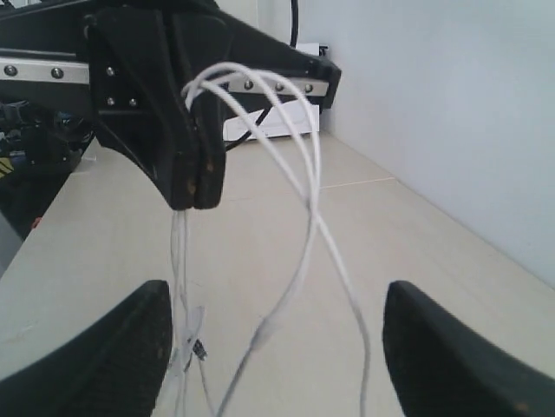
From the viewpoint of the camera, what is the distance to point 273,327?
0.494m

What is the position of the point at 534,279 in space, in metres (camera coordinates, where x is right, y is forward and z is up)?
(0.336, 0.561, -0.114)

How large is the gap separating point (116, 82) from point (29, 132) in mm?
1075

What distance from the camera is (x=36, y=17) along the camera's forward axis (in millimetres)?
142

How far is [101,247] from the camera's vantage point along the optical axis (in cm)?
71.0

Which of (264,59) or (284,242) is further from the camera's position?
(284,242)

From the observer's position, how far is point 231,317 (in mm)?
525

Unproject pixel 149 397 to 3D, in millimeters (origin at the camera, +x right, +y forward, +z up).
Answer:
(-30, 102, -49)

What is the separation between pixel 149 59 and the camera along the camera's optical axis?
13.0 cm

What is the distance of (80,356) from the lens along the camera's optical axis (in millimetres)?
78

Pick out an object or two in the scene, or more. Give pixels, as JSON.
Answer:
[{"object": "cable", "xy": [304, 259]}]

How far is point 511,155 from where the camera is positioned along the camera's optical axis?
21.88 inches

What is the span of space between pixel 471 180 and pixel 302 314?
1.100 ft

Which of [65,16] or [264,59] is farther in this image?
[264,59]

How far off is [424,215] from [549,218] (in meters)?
0.241

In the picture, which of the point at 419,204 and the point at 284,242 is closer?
the point at 284,242

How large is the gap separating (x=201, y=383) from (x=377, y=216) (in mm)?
433

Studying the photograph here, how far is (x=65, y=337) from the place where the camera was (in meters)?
0.510
